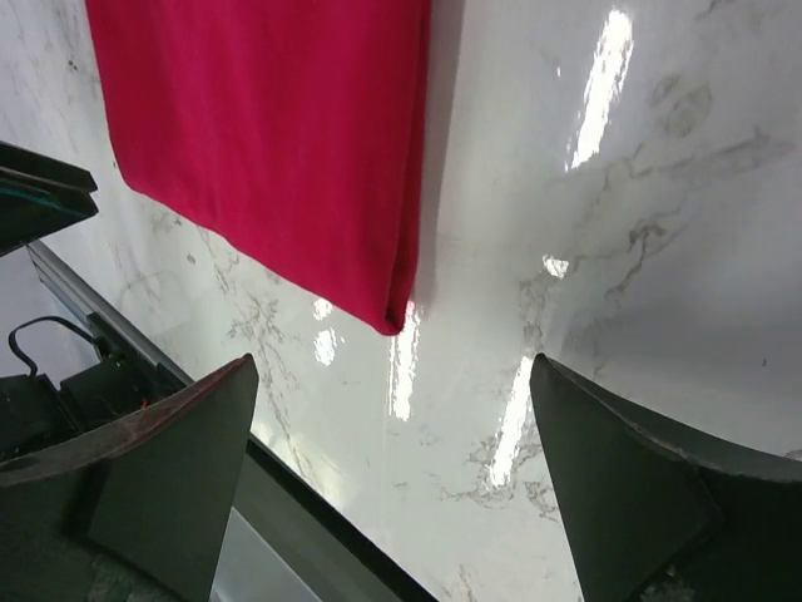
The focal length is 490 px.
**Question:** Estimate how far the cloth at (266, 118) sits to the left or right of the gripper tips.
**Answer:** That's 45 mm to the left.

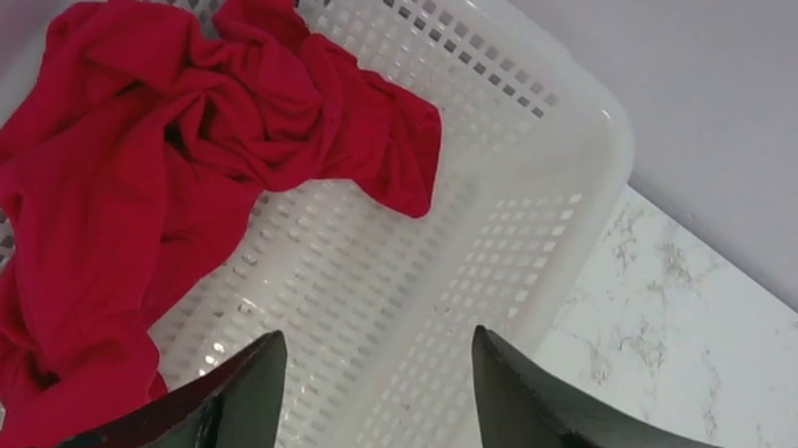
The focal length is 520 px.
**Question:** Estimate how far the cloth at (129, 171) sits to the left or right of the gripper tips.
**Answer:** That's 107 mm to the left.

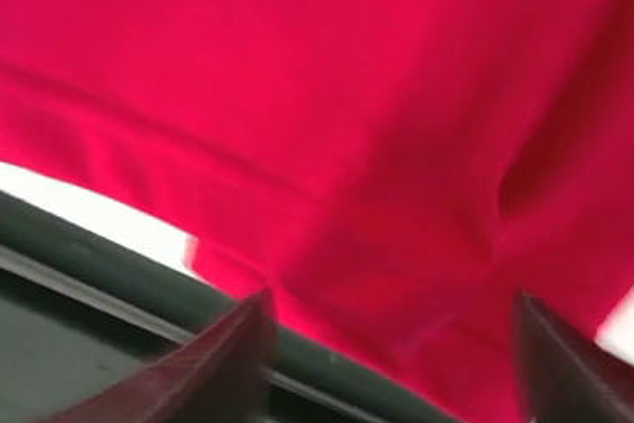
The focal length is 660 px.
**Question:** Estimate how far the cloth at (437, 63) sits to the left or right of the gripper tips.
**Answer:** That's 11 mm to the right.

